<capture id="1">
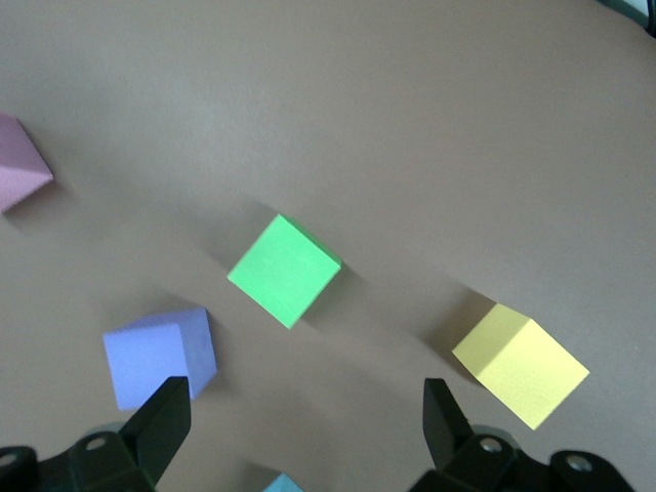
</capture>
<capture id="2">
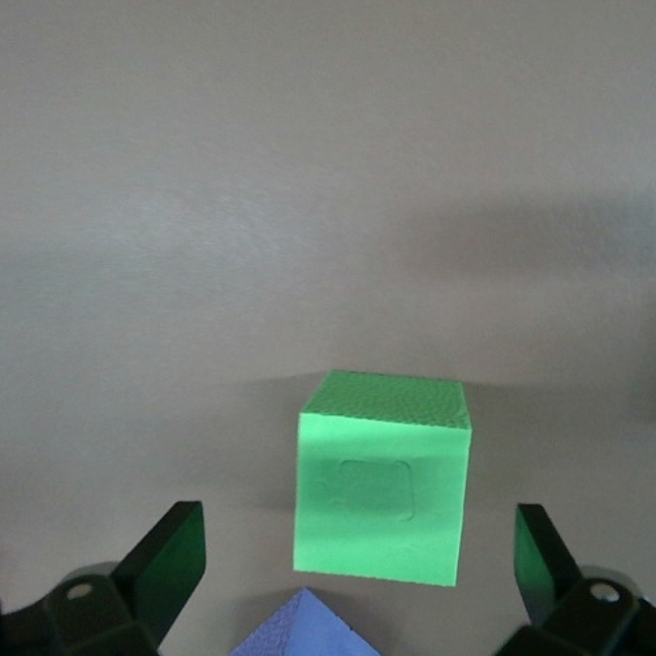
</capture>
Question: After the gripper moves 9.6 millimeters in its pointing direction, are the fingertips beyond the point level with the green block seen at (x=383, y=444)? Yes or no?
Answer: No.

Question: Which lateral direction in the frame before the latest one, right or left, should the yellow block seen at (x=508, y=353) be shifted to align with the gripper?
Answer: Left.

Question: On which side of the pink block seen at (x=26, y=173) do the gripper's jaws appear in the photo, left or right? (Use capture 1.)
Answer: Right.

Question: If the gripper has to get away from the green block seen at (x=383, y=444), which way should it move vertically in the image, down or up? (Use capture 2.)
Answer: Down.

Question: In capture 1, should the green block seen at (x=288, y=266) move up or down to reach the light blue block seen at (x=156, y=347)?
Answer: Down.

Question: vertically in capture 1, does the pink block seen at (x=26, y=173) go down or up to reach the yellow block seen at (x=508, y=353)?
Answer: Down.

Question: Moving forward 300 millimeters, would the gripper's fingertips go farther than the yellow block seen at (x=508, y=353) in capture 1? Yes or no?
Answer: Yes.

